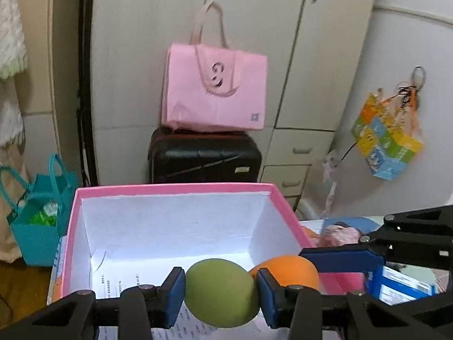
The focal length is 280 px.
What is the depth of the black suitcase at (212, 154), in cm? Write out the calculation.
True span ≈ 35.9 cm
Endpoints: (148, 154), (261, 154)
Span in the image = 261 - 148 = 113 px
Depth = focal length * true span / span in the image = 280 * 35.9 / 113 = 89.0 cm
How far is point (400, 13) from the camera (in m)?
0.735
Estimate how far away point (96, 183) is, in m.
1.049
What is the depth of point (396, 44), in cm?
80.1
